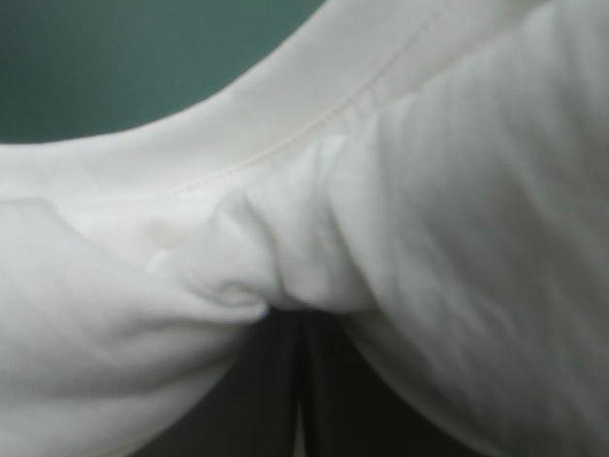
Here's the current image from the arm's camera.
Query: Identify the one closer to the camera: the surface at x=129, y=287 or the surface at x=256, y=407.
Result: The surface at x=256, y=407.
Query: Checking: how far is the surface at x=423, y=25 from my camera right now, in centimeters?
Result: 12.9 cm.
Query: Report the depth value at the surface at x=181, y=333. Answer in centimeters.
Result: 11.5 cm.
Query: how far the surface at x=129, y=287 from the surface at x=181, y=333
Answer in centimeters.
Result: 1.6 cm.
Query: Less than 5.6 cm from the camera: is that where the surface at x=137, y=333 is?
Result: Nope.
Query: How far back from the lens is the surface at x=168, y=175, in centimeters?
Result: 12.7 cm.
